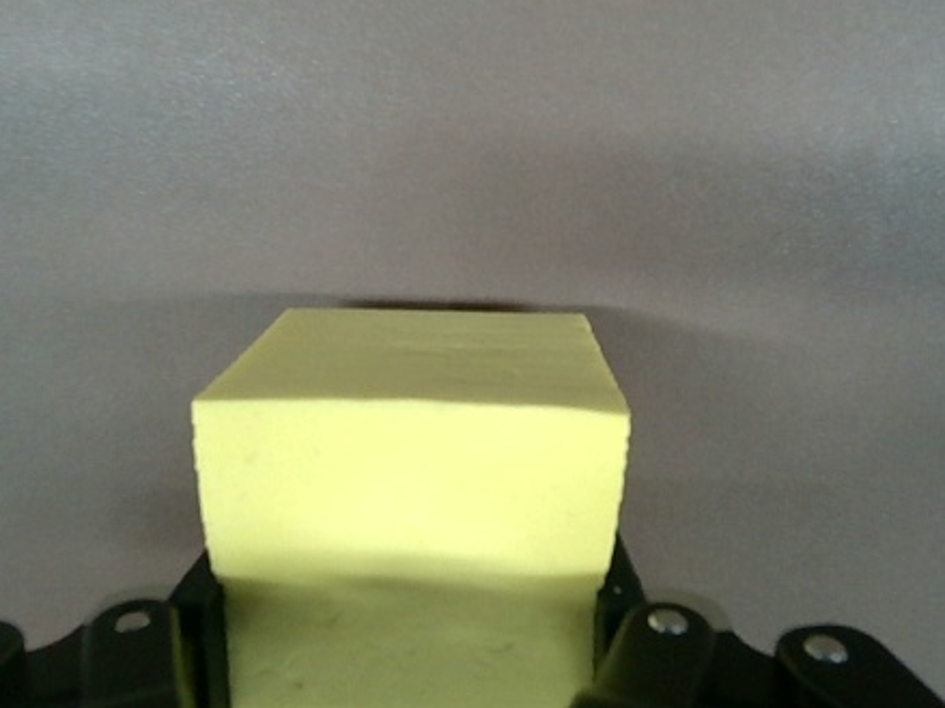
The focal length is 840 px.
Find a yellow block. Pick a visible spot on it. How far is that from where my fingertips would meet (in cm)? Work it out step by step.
Where the fingertips would meet: pixel (421, 572), depth ≈ 16.4 cm
Yellow block: pixel (412, 472), depth ≈ 11.9 cm
Forward = object depth - fingertip depth = 11.9 - 16.4 = -4.5 cm
Right of the fingertips ≈ 0.2 cm
Down from the fingertips ≈ -3.1 cm
Straight-line distance = √(forward² + right² + down²) = √((-4.5)² + 0.2² + (-3.1)²) = 5.5 cm
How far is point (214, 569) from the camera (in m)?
0.129
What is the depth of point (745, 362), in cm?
19.6
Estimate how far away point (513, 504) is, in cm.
12.0
